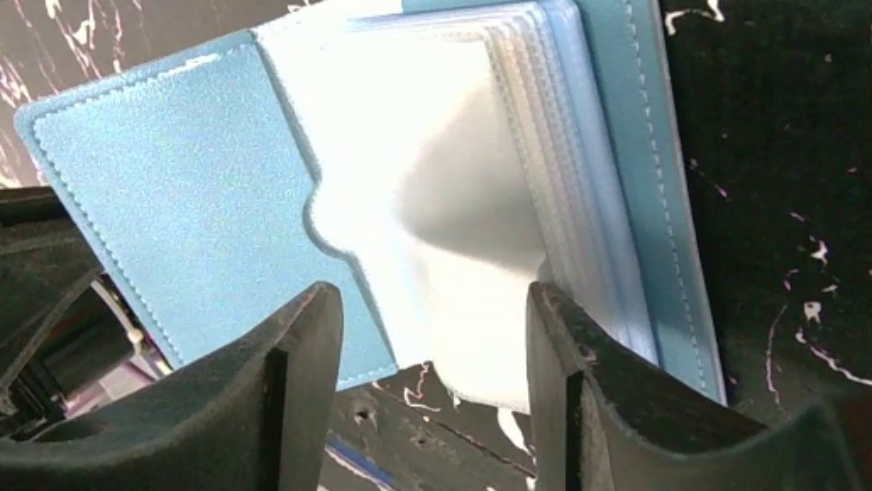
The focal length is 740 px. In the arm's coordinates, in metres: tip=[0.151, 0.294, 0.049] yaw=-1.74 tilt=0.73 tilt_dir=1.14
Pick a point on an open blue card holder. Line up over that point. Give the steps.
Open blue card holder: at (188, 204)
Going straight down, the gripper lands at: (468, 264)
Error right in the picture: about -0.067 m
Error up in the picture: about -0.004 m
Picture right, in the arm's axes = (cos(yaw), sin(yaw)) = (cos(-1.74), sin(-1.74)) = (-0.168, -0.986)
Picture up, in the arm's axes = (-sin(yaw), cos(yaw)) = (0.986, -0.168)
Move = error right * picture right + error up * picture up = -0.067 * (-0.168, -0.986) + (-0.004) * (0.986, -0.168) = (0.007, 0.067) m
Goal = tip + move = (0.151, 0.294) + (0.007, 0.067) = (0.158, 0.361) m
Distance to move = sqrt(0.007^2 + 0.067^2) = 0.067 m
Lined up before the move (within 0.02 m)? 0.067 >= 0.02, so no
